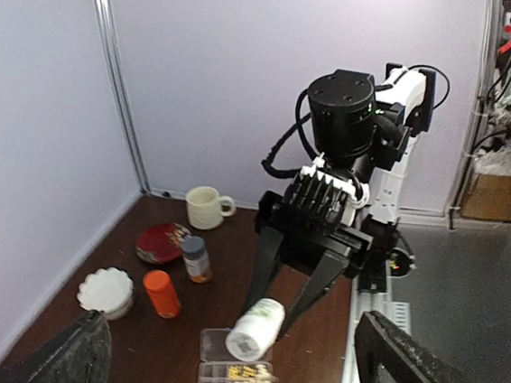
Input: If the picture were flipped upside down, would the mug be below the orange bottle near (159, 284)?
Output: Yes.
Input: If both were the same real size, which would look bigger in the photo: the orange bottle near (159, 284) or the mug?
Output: The orange bottle.
